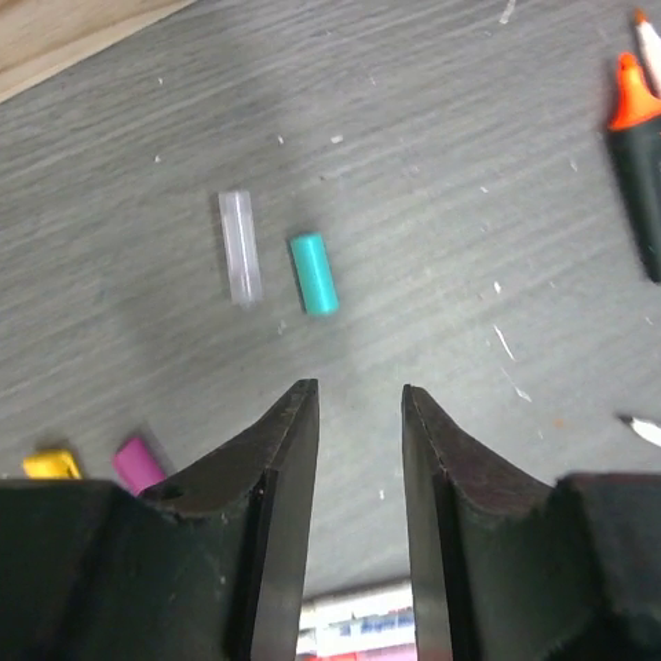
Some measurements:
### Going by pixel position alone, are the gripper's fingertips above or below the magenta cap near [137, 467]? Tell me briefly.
The gripper's fingertips appear above the magenta cap near [137, 467] in the 2D image.

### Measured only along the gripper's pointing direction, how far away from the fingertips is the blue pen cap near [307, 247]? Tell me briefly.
7.2 cm.

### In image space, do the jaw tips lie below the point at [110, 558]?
No.

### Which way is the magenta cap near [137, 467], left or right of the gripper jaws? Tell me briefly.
Left, no doubt.

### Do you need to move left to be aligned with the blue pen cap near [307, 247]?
yes

